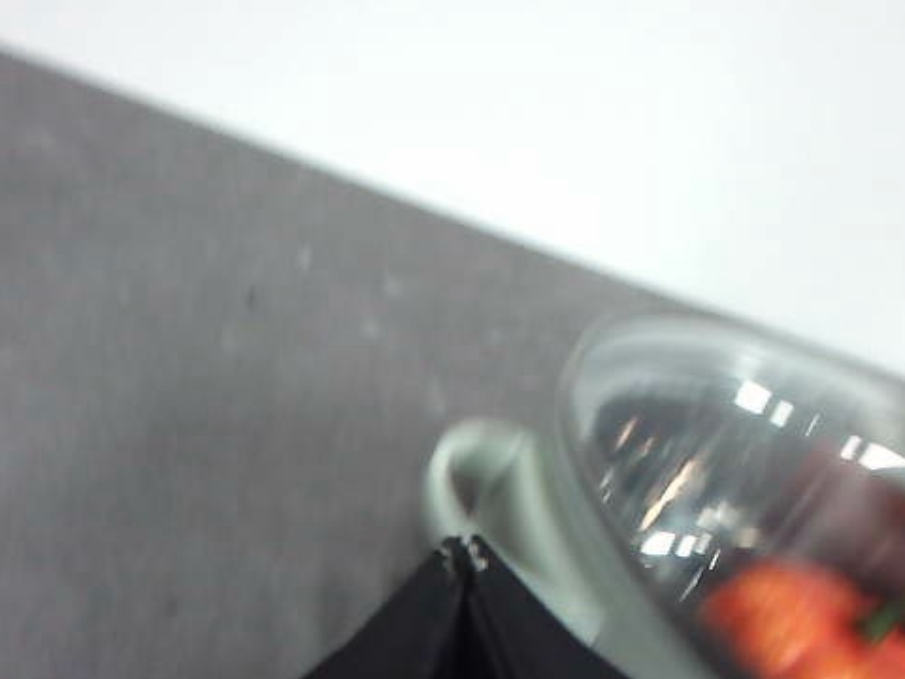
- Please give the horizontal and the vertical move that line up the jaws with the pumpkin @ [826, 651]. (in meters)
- Right 0.121 metres and down 0.110 metres.
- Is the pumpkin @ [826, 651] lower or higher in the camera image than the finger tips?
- Lower.
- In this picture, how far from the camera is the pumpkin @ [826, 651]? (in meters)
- Roughly 0.286 metres.
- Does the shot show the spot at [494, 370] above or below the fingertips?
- Above.
